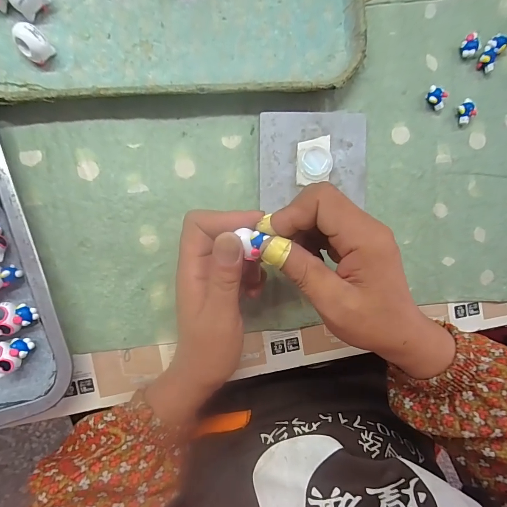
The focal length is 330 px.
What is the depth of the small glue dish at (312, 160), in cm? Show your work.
Edges: (315, 138), (315, 183)
Physical size ≈ 4.0 cm
Apparent size = 183 - 138 = 45 px
Distance = focal length × physical size / apparent size = 330 × 4.0 / 45 = 29.3 cm
